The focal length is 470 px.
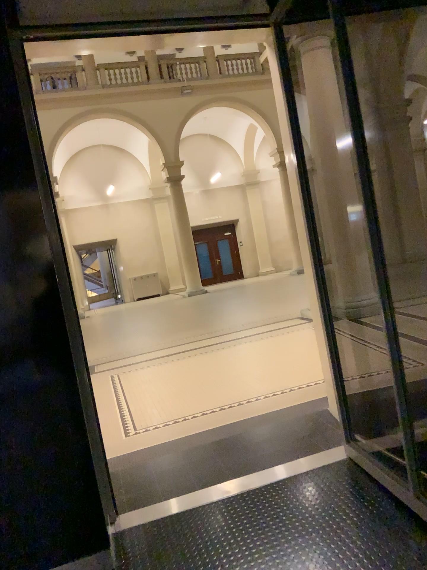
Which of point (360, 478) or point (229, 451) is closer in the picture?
point (360, 478)

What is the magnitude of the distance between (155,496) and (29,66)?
2539 millimetres

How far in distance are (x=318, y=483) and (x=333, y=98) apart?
1976 millimetres

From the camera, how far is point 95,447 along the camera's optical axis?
2143mm

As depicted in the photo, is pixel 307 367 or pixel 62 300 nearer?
pixel 62 300

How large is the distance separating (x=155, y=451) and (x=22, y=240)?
1.84 meters

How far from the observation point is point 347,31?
1957 millimetres

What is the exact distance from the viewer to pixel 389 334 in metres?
2.01

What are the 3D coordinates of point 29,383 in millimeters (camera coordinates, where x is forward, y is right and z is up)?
(1994, -773, -438)

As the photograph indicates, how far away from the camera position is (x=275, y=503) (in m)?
2.37

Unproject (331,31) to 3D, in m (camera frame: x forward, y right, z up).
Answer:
(2.00, 0.50, 1.04)

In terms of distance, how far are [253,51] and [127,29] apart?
0.99 metres

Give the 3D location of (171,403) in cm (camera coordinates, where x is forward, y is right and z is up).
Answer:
(431, -38, -113)

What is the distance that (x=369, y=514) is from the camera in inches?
85.5

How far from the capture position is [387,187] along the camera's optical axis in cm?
204

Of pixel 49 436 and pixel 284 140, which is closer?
pixel 49 436

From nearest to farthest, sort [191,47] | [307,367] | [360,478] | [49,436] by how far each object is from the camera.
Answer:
[49,436]
[360,478]
[191,47]
[307,367]

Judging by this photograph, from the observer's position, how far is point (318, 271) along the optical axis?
2748mm

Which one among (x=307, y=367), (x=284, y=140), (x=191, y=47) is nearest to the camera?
(x=284, y=140)

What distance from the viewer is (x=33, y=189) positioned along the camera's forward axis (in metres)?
2.04

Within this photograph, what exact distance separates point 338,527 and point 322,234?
59.4 inches

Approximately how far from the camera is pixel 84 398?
227 centimetres

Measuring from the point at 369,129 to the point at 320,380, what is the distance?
8.68ft
